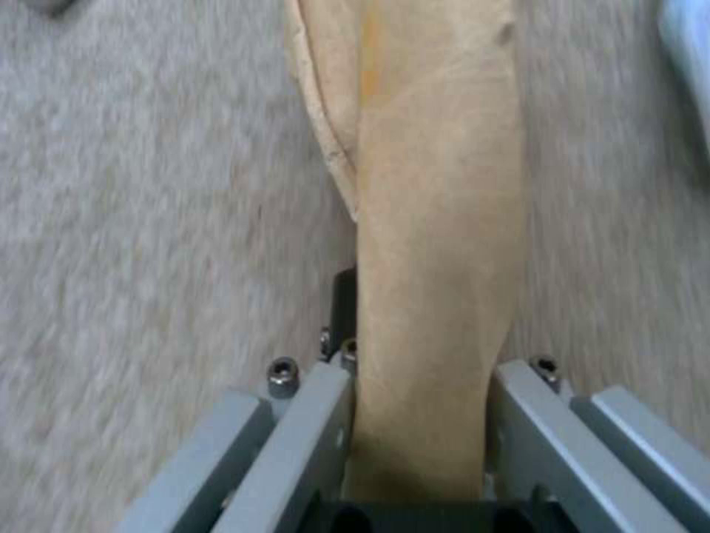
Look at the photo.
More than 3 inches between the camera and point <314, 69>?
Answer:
Yep.
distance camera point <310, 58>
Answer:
4 inches.
